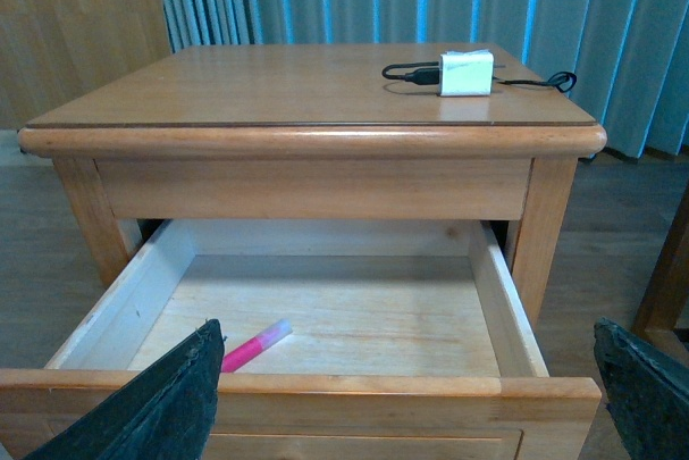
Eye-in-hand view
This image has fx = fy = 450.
(1) how much left or right till im lined up with the open drawer at x=339, y=384
Give it in millimetres. No need to be exact. Don't use digits.
Solution: left: twenty-two millimetres
(2) sideways and vertical correction to aim the gripper at the pink marker at x=255, y=348, in millimetres? No need to be exact. Don't use digits.
Solution: left: one hundred six millimetres; down: two hundred twenty-seven millimetres
(3) if the hand moves 60 millimetres straight ahead, does it still fall short of the open drawer at x=339, y=384
(yes/no)
Solution: yes
